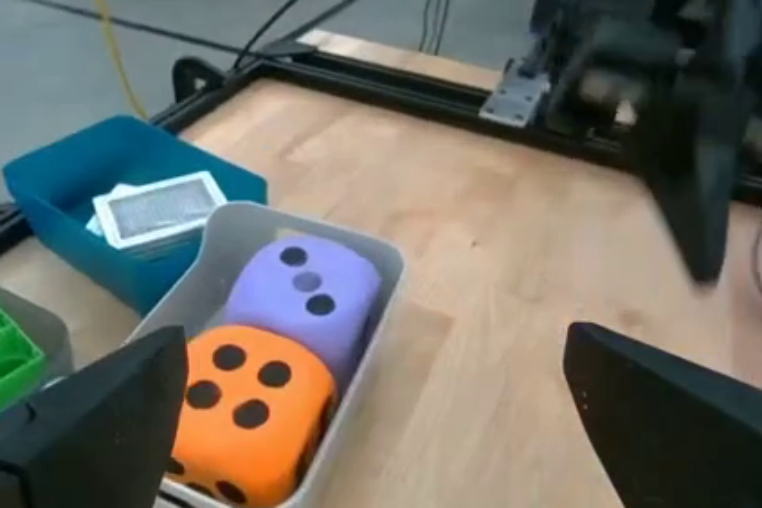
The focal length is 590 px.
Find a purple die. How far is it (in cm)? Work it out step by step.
Position in the image: (303, 296)
Edges: (250, 261), (361, 331)
Size in the image = √((361 - 250)² + (331 - 261)²) = 131 px
Actual size ≈ 7.9 cm
Distance = focal length · actual size / size in the image = 590 · 7.9 / 131 = 35.6 cm
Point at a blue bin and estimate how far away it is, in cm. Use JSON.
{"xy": [123, 152], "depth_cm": 53.5}
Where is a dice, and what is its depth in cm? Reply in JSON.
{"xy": [260, 386], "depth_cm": 28.3}
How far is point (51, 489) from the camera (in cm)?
6.4
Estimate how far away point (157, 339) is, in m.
0.098
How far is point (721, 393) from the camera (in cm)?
7.4
